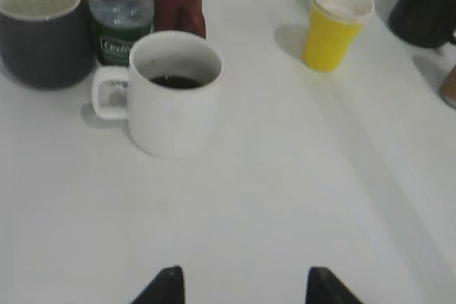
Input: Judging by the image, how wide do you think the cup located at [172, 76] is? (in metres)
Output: 0.106 m
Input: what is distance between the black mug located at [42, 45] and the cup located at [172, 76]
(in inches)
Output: 4.7 in
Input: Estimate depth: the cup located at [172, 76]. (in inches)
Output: 16.5 in
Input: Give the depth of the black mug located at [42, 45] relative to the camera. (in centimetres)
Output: 39.3 cm
